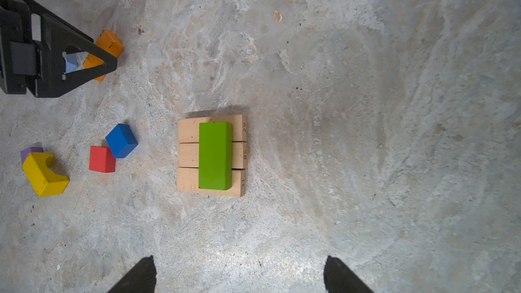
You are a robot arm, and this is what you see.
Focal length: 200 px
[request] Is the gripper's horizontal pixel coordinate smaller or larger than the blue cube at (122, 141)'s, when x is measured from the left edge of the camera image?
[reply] larger
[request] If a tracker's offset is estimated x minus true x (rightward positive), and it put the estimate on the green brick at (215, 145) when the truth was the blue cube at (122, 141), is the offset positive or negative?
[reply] positive
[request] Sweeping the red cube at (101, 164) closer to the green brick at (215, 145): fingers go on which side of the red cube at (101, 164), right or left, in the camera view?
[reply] left
